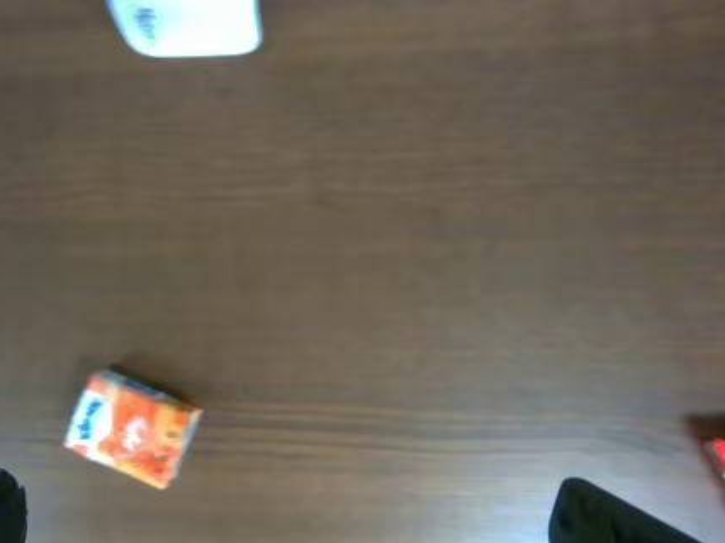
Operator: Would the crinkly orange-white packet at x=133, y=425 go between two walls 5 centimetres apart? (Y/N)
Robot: N
